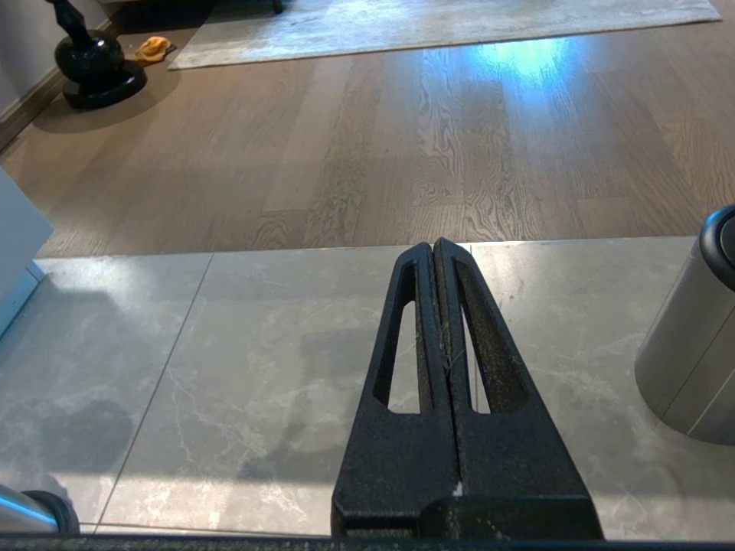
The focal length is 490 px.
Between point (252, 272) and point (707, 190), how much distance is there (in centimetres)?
101.6

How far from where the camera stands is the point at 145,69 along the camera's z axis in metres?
1.927

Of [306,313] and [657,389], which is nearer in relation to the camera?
[657,389]

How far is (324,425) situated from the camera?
0.819 meters

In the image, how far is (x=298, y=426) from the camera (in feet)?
2.708

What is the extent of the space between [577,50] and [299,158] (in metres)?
0.958

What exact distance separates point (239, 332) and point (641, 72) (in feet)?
4.388

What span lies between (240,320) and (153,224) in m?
0.435

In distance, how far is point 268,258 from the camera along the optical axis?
3.634ft

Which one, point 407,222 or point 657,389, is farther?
point 407,222

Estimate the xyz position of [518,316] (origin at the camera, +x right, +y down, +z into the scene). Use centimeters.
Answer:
(28.0, 7.6, 89.5)

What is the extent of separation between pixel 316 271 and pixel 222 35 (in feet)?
4.727

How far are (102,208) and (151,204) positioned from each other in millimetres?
141

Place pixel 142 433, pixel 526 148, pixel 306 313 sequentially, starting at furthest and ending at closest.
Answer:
pixel 526 148, pixel 306 313, pixel 142 433

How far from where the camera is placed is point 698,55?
141.7 cm

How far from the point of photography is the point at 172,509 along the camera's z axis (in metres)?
0.771

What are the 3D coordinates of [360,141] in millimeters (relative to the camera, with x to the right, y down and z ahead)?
(-18, -370, 1368)

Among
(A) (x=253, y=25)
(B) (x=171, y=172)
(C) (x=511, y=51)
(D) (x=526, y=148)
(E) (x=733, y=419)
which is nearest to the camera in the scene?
(E) (x=733, y=419)

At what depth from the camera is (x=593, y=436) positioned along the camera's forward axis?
2.396 feet

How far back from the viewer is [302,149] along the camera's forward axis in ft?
4.528

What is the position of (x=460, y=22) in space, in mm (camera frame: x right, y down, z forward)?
(342, -926, 1785)

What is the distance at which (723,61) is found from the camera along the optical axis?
1379 mm

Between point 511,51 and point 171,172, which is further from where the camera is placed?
point 511,51
